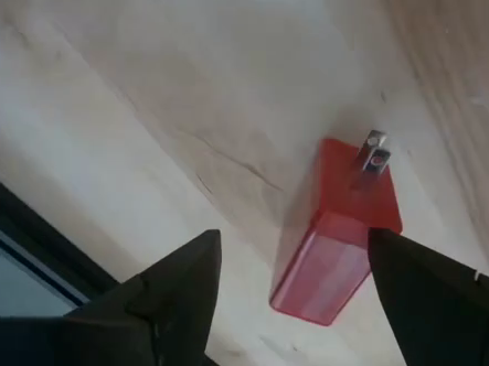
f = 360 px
Question: Up or down from the gripper's aim in the wrist cam: how far to the red block at pixel <338, 245> (centimetres)?
Answer: Down 0.4 cm

Question: By how much should the gripper move forward to bring its tips level with the red block at pixel <338, 245> (centimetres)?
Answer: 0.7 cm

Question: With respect to the gripper, is the red block at pixel <338, 245> located on the left or on the right?
a: right b: left
Answer: a

